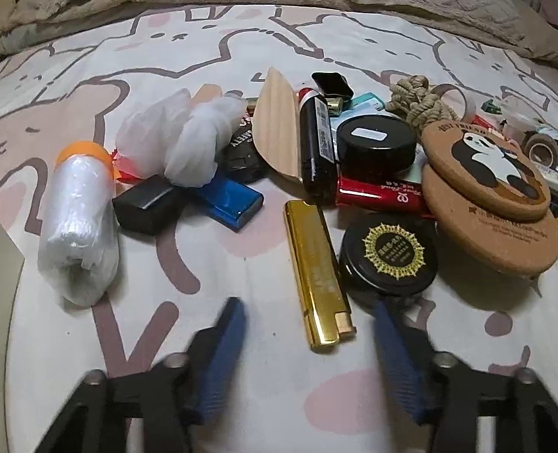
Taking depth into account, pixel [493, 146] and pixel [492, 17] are 84.8 centimetres apart.
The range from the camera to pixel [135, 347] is 11.0 centimetres.
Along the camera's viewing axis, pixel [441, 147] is 14.5 centimetres out.
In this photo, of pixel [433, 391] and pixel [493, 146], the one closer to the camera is pixel [433, 391].
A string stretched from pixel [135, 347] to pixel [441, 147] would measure 19.0 centimetres.
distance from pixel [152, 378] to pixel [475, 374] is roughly 9.5 centimetres
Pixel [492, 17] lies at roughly 52.7 centimetres from the camera.
